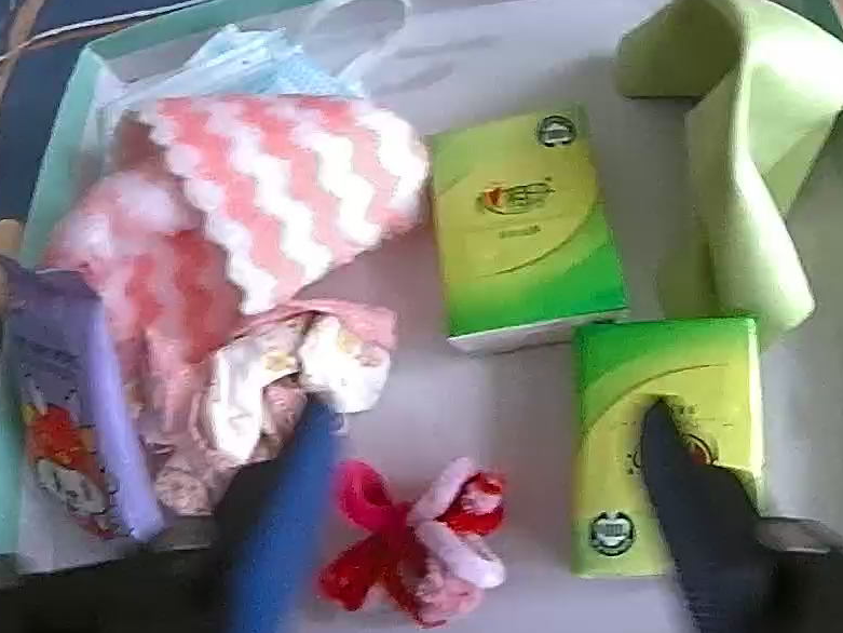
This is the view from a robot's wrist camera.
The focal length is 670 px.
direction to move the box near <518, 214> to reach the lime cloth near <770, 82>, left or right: right
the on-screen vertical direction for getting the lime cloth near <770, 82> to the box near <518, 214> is down
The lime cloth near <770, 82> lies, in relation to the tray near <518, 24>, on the right side of it in the image.
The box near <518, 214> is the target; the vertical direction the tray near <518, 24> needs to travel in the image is down.
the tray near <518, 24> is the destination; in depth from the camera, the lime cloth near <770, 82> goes farther
